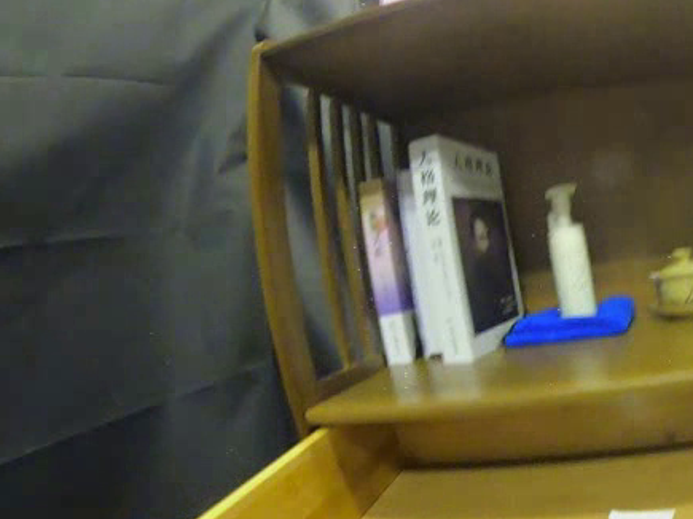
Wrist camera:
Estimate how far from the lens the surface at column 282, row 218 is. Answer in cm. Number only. 47.3
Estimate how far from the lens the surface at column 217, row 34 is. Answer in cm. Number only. 129.7
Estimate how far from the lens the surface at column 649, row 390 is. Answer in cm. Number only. 30.2
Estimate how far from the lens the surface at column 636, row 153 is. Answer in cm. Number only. 60.5
